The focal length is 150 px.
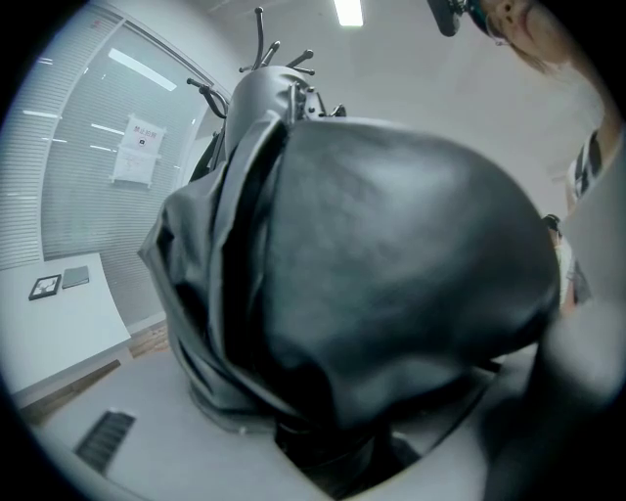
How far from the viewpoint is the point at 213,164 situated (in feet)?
0.956

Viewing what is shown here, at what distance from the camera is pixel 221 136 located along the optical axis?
0.276 m

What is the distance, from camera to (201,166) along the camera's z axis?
30.0cm

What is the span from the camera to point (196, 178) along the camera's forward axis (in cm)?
29.7

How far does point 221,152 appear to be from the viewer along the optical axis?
287mm
